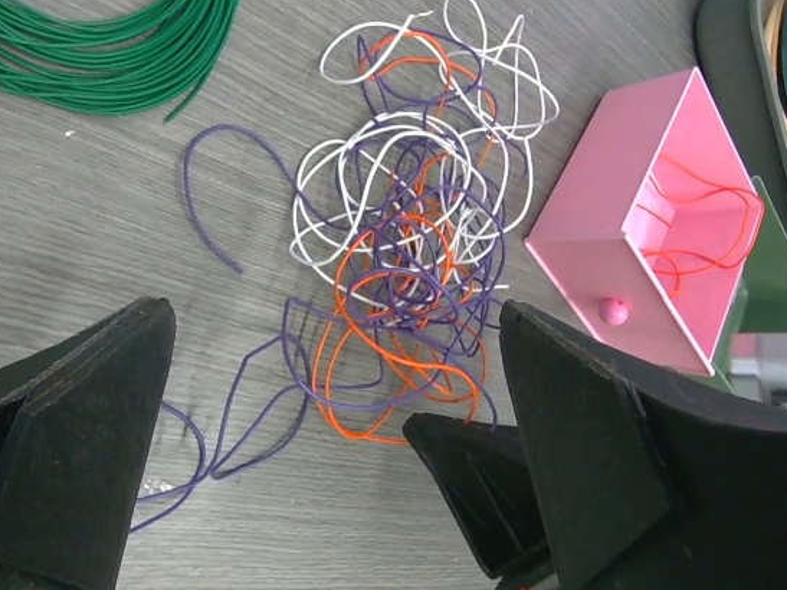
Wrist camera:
To bring the tool in line with the pink box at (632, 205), nudge it right.
Looking down the gripper's axis, the fingertips are behind the pink box by 15.8 centimetres.
